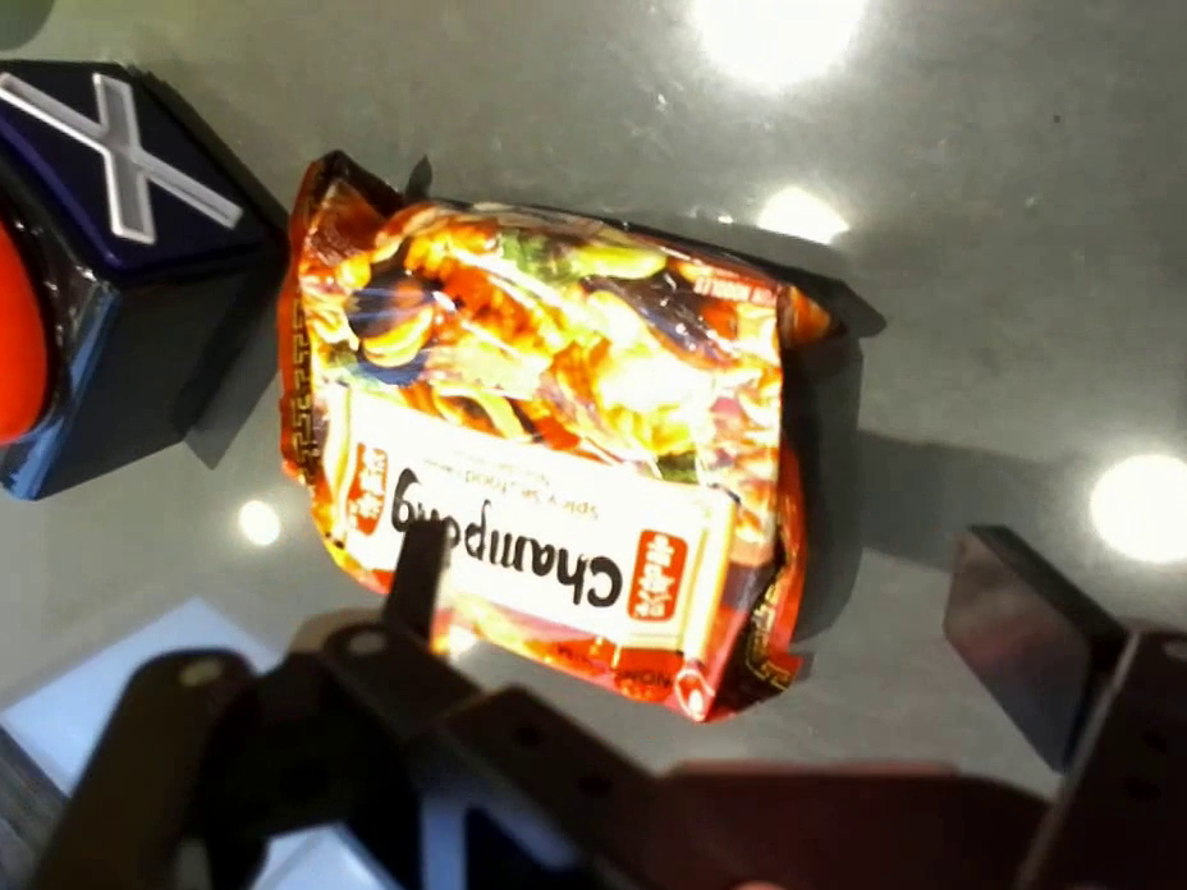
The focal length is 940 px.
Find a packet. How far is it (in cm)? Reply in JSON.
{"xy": [535, 349], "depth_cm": 24.2}
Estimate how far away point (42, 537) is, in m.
0.457
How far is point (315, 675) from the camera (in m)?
0.112
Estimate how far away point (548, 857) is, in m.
0.081
